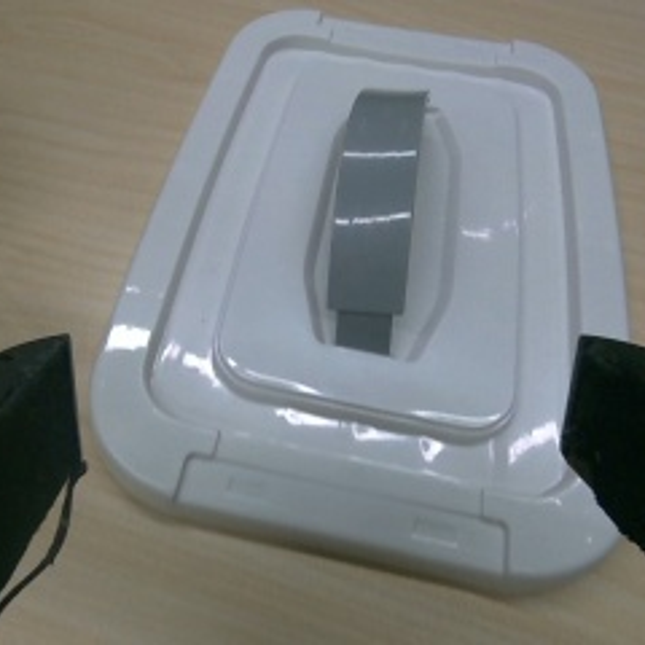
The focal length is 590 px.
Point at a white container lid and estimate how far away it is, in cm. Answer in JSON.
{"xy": [369, 455], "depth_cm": 17.7}
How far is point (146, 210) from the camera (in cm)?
23.3
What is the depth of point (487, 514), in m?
0.164
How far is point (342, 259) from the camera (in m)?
0.183
